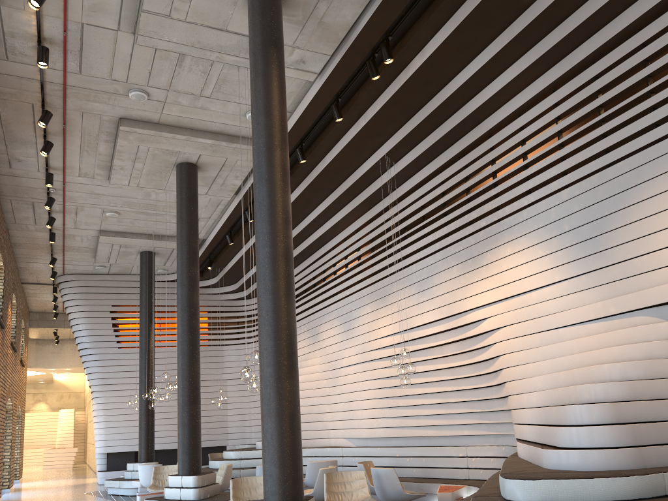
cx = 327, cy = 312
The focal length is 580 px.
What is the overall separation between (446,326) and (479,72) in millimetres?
3601

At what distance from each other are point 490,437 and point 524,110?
4.88m

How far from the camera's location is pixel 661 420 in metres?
4.80

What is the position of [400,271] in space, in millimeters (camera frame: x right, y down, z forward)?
(1275, -711, 9972)

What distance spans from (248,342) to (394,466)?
8.35 meters

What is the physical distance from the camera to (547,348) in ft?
22.2

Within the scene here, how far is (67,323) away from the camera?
22.3 m

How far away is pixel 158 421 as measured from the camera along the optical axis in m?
17.1

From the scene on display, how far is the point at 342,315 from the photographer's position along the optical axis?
39.7 feet

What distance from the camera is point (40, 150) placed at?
31.6 feet

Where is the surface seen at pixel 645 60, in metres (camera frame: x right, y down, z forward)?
(3.26, -2.58, 5.89)

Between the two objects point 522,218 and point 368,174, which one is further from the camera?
point 368,174

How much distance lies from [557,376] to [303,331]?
841 cm

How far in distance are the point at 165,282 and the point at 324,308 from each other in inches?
267

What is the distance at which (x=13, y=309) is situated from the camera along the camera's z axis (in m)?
16.3

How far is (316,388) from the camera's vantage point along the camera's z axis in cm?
1275

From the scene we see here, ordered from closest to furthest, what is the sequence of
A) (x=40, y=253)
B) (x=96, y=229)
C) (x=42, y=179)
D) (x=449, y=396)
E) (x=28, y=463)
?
(x=449, y=396) < (x=42, y=179) < (x=96, y=229) < (x=40, y=253) < (x=28, y=463)

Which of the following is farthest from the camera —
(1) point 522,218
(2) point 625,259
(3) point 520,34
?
(1) point 522,218

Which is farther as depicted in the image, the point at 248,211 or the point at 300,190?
the point at 248,211

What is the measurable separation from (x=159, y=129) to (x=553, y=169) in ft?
19.2

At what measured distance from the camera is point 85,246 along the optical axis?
14.6 metres

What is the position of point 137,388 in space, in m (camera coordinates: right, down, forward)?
(-5.67, 2.26, 17.17)

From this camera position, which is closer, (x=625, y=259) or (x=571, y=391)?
(x=571, y=391)
